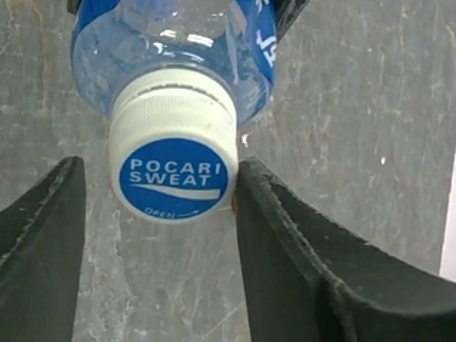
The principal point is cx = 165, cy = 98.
Taking the camera as the origin, where is the bottle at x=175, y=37? Express it as x, y, z in centimetres along x right, y down, z forward. [0.2, -1.5, 15.8]
